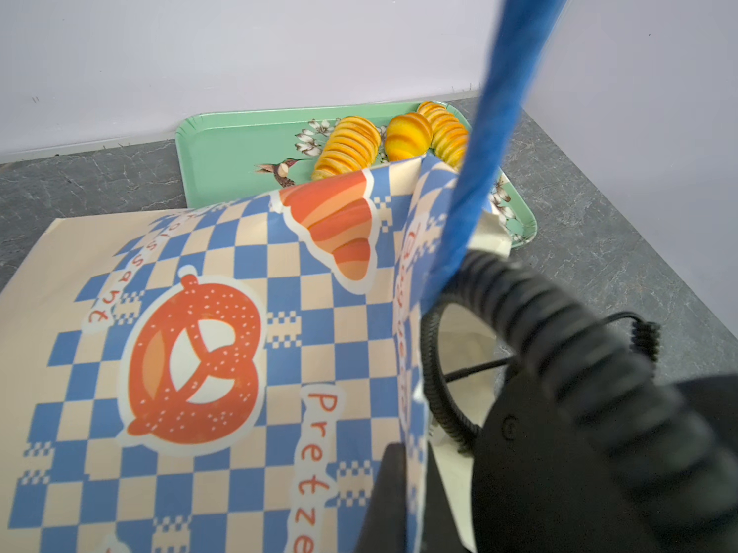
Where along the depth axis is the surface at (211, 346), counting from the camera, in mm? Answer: 159 millimeters
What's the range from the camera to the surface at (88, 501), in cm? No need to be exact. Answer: 15 centimeters
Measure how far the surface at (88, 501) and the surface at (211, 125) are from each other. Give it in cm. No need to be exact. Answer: 45 centimeters
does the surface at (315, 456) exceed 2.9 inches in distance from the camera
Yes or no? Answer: yes
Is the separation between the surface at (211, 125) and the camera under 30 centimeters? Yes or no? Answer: no
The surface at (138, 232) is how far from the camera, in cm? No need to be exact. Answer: 21 centimeters
